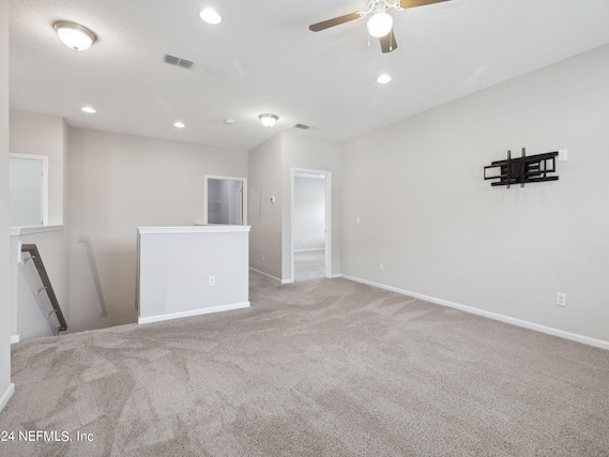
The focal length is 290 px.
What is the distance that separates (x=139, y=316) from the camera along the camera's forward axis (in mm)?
3323

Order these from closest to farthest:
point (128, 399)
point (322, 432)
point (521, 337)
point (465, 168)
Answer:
1. point (322, 432)
2. point (128, 399)
3. point (521, 337)
4. point (465, 168)

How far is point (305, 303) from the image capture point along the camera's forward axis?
4.01m

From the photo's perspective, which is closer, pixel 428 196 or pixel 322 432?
pixel 322 432

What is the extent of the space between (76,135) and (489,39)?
21.1 ft

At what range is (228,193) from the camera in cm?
863

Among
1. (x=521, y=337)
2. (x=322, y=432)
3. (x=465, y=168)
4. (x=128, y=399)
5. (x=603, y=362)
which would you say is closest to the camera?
(x=322, y=432)

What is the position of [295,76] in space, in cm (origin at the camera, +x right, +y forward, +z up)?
(-9, 325, 172)

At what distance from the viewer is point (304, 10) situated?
7.32 ft

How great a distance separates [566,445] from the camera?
144cm

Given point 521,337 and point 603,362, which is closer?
point 603,362

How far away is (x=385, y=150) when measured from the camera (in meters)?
4.83

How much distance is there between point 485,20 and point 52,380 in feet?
14.1

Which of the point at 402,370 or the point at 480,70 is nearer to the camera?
the point at 402,370

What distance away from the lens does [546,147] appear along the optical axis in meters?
2.89

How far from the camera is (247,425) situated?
5.40 ft

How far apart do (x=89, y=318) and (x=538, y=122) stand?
7445 millimetres

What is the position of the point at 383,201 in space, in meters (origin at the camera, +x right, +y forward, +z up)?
(1.37, 4.86, 0.46)

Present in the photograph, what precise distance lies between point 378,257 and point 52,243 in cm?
511

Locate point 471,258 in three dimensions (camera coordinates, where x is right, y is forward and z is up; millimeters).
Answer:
(2142, 3565, -384)

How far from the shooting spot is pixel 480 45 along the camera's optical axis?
2572 millimetres

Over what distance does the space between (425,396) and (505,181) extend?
2590mm

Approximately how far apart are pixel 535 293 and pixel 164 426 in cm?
355
